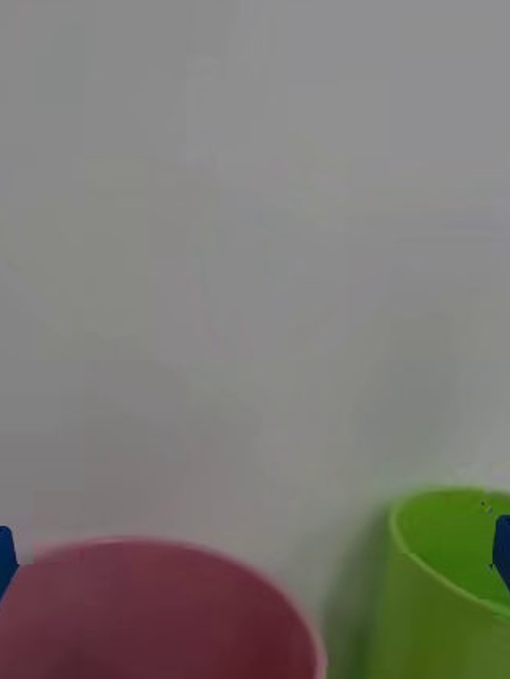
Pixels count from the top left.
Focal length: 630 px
<question>I want to know how far the spot at (184, 70) is from the camera. Give it in inches. Return JSON.</question>
<answer>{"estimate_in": 11.8}</answer>
<question>Please determine how far apart the spot at (58, 289) and the spot at (496, 59) are. Give it in inches. Return JSON.</question>
<answer>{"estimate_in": 11.6}</answer>
<question>Am I right that the spot at (134, 518) is closer to the camera than the spot at (357, 560), or not? Return JSON.</question>
<answer>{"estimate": true}</answer>
<question>which one closer to camera, the spot at (59, 588) or the spot at (496, 59)? Return JSON.</question>
<answer>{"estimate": "spot at (59, 588)"}</answer>
<question>Report the point-to-point distance between the spot at (59, 588) and the spot at (155, 504). Give it in inches. Return JSON.</question>
<answer>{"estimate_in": 2.6}</answer>
<question>How far does the spot at (58, 289) lie from the point of view of this shot, in inches? Return JSON.</question>
<answer>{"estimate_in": 11.5}</answer>
<question>How far is it from the spot at (357, 560) over to the spot at (134, 518), in inches? Return JSON.</question>
<answer>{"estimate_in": 7.1}</answer>
